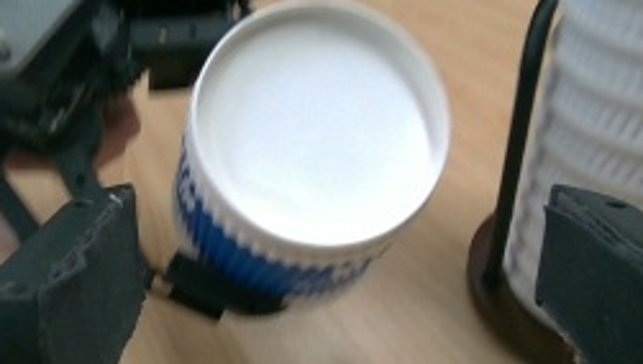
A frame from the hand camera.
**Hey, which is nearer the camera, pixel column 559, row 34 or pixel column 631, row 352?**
pixel column 631, row 352

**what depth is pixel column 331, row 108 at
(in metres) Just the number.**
0.151

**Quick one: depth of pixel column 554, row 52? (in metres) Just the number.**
0.182

